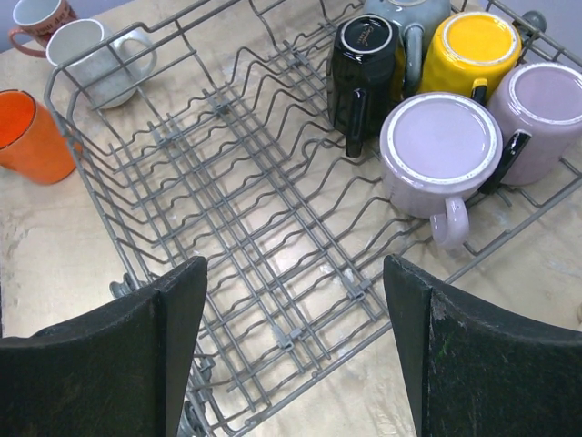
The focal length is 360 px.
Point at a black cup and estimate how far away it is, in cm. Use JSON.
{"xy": [366, 61], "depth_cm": 32.1}
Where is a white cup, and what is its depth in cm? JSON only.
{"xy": [79, 35], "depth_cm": 45.5}
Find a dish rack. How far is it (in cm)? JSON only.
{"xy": [221, 164], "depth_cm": 43.7}
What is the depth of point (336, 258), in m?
0.378
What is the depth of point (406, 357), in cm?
11.9
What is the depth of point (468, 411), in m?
0.077
